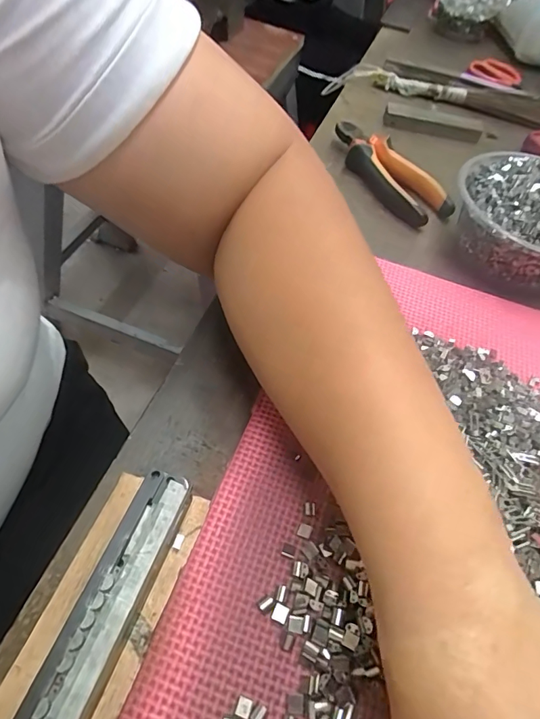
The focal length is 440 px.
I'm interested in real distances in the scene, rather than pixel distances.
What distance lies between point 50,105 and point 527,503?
0.281m

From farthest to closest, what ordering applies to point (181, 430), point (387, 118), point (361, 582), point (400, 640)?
point (387, 118)
point (181, 430)
point (361, 582)
point (400, 640)

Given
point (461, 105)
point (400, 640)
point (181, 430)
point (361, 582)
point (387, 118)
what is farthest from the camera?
point (461, 105)

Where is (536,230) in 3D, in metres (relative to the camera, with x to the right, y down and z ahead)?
(0.187, -0.091, 0.306)

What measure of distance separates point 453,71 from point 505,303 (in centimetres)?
39.9

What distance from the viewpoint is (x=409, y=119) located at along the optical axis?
1.630ft

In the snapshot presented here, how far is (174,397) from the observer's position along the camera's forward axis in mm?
266

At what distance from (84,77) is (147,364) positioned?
2.854 feet

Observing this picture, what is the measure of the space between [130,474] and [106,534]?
0.104 feet

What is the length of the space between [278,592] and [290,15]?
1092 mm

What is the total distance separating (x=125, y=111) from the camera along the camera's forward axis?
0.174m

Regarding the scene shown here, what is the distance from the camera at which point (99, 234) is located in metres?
1.297

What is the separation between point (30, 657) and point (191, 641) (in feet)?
0.224

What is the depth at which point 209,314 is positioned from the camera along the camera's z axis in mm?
295

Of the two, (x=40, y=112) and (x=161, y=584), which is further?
(x=161, y=584)

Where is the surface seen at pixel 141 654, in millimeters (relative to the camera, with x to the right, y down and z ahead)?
(-56, 128, 189)

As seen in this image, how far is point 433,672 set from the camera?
123 mm

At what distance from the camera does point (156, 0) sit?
0.576ft

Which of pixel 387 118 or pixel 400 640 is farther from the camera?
pixel 387 118

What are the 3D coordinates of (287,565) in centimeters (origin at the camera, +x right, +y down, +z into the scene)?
(0.8, 9.7, 20.4)

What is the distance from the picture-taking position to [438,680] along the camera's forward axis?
0.122 m

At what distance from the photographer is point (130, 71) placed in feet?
0.552

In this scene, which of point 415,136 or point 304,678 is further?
point 415,136
